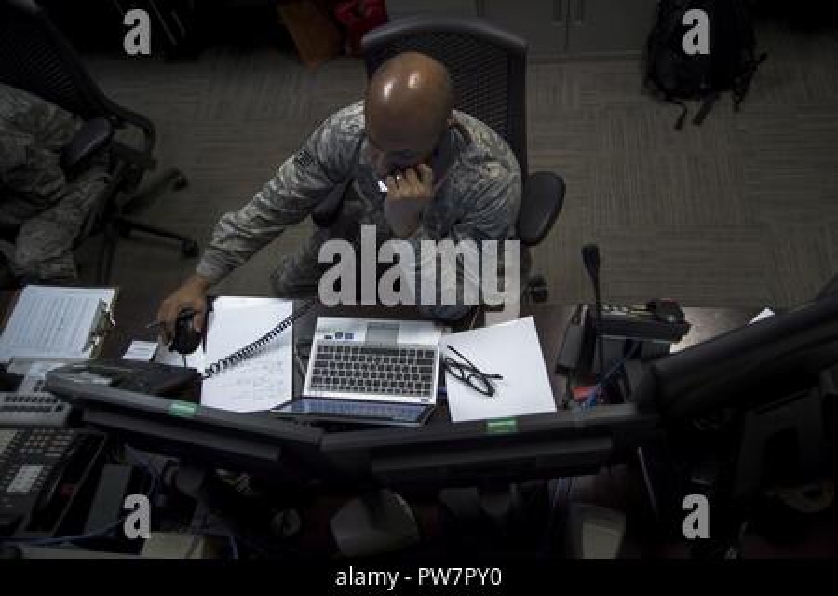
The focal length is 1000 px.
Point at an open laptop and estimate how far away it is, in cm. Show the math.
Position in the image: (371, 373)
Endpoints: (272, 410), (438, 358)
Apparent size = sqrt((438 - 272)^2 + (410 - 358)^2) = 174 px
Real size: about 37.9 cm
Distance from the camera = focal length * real size / apparent size = 1000 * 37.9 / 174 = 217.8 cm
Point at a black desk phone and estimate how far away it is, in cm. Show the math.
Position in the image: (621, 334)
Endpoints: (559, 351), (686, 319)
Apparent size = sqrt((686 - 559)^2 + (351 - 319)^2) = 131 px
Real size: about 26.0 cm
Distance from the camera = focal length * real size / apparent size = 1000 * 26.0 / 131 = 198.5 cm
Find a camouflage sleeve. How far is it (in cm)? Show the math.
Position in the image: (283, 196)
Endpoints: (203, 276), (358, 125)
Apparent size = sqrt((358 - 203)^2 + (276 - 125)^2) = 216 px
Real size: about 52.5 cm
Distance from the camera = focal length * real size / apparent size = 1000 * 52.5 / 216 = 243.1 cm
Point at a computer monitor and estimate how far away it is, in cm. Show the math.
Position in the image: (490, 449)
Endpoints: (330, 460), (654, 431)
Apparent size = sqrt((654 - 330)^2 + (460 - 431)^2) = 325 px
Real size: about 53.5 cm
Distance from the camera = focal length * real size / apparent size = 1000 * 53.5 / 325 = 164.6 cm
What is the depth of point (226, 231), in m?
2.418
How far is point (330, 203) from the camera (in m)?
2.465
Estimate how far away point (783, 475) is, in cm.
187.0
